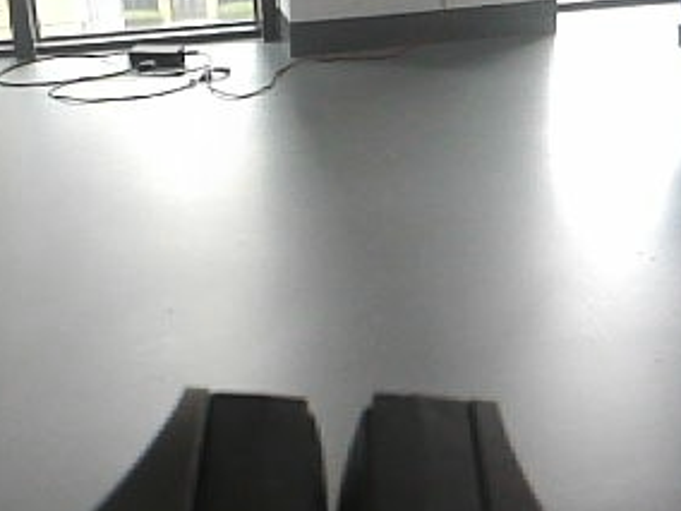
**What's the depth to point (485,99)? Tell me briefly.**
Approximately 3.14 meters.

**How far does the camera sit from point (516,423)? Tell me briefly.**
1.75 meters from the camera.

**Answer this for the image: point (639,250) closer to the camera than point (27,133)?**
yes

